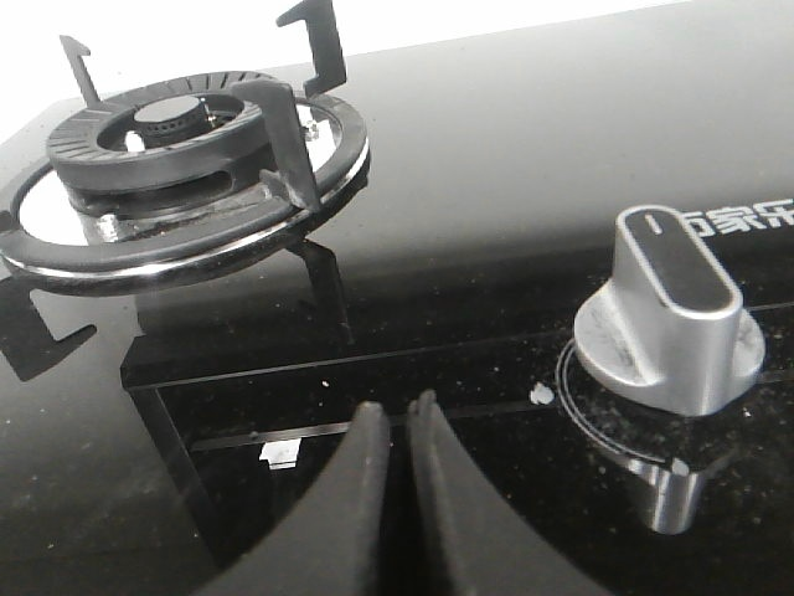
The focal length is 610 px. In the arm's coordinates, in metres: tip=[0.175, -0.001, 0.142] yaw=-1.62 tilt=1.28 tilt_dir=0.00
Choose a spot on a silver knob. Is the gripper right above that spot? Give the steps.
Silver knob: pixel (664, 317)
Where the gripper would land: (415, 546)
Error right in the picture ≈ 0.059 m
Error up in the picture ≈ 0.029 m
Picture right, in the arm's axes = (cos(yaw), sin(yaw)) = (cos(-1.62), sin(-1.62)) = (-0.049, -0.999)
Picture up, in the arm's axes = (-sin(yaw), cos(yaw)) = (0.999, -0.049)
Move = error right × picture right + error up × picture up = 0.059 × (-0.049, -0.999) + 0.029 × (0.999, -0.049) = (0.026, -0.060) m
New position = tip + move = (0.175, -0.001) + (0.026, -0.060) = (0.201, -0.061) m
Length of the move = √(0.026² + (-0.060)²) = 0.065 m
Lined up (within 0.02 m)? 0.065 ≥ 0.02, so no
